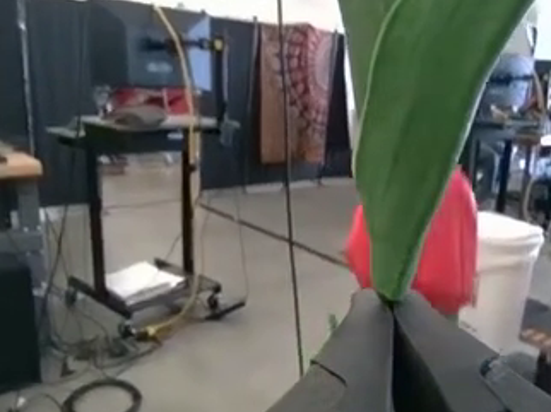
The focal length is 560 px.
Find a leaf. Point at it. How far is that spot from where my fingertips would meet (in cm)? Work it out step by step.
Where the fingertips would meet: at (391, 327), depth ≈ 11.0 cm
Leaf: at (456, 14), depth ≈ 8.4 cm
Ahead = object depth - fingertip depth = 8.4 - 11.0 = -2.6 cm
Right of the fingertips ≈ 0.8 cm
Down from the fingertips ≈ -5.2 cm
Total distance = √(ahead² + right² + down²) = √((-2.6)² + 0.8² + (-5.2)²) = 5.9 cm
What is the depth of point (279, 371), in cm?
231.7
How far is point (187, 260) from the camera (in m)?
2.90
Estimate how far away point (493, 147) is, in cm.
468.0
